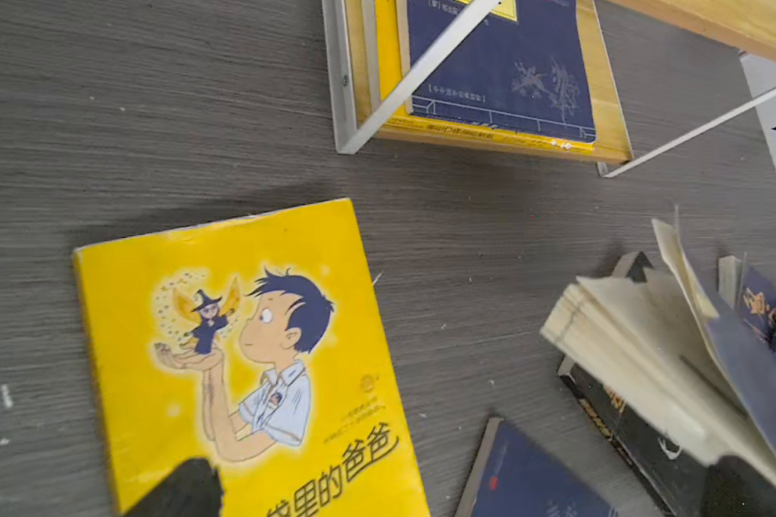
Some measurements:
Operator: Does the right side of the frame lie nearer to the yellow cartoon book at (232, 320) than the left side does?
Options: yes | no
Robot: no
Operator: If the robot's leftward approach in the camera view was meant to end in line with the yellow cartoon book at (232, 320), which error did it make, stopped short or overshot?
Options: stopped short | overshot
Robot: stopped short
